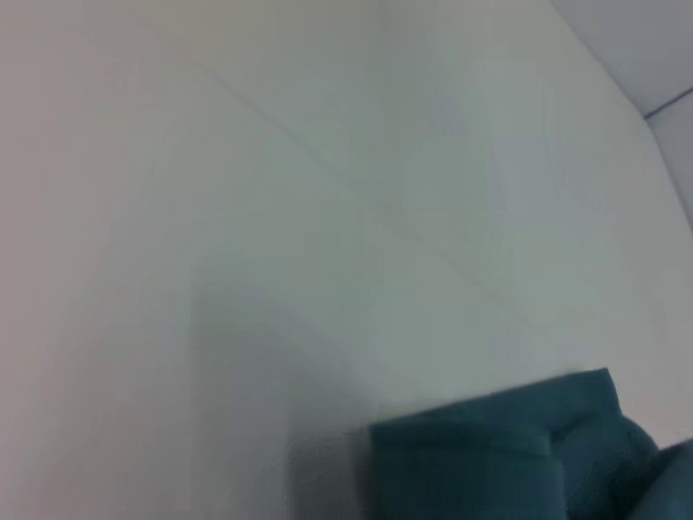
Which of these two is further from the camera: point (105,476), point (71,46)? Tell me briefly.

Probably point (71,46).

Next, the distance between point (71,46) and point (105,476). Give it in m. Tell me briefly.

Around 0.135 meters.

How far away from the viewer does point (171,170) sit in m? Answer in a sentence.

Its depth is about 0.233 meters.

Next, the distance between point (171,170) and point (290,507). Give it in m. Tell me briefly.

Close to 0.112 meters.

